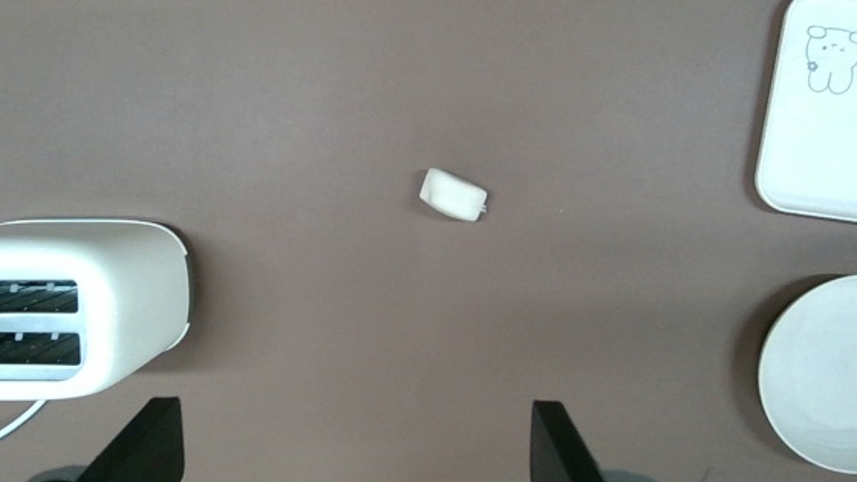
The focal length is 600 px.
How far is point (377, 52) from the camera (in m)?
0.59
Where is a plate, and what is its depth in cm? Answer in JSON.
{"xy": [819, 361], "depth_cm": 59.6}
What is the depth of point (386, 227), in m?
0.60
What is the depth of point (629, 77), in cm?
58.7
